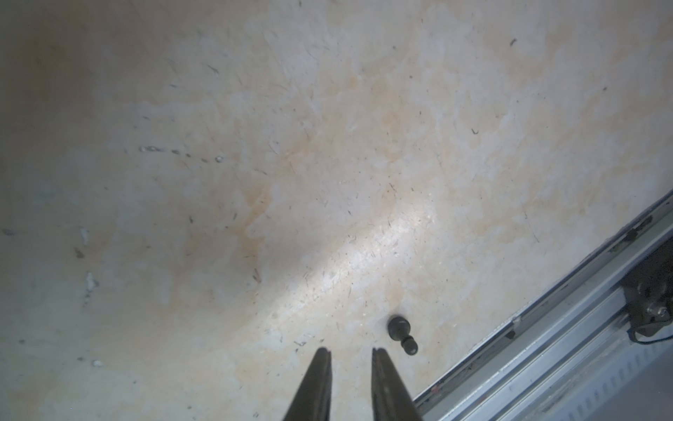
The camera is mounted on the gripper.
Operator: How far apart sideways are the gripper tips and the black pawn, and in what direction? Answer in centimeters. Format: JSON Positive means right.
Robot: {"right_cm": 3.7}
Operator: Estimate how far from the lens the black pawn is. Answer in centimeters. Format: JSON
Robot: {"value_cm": 15.4}
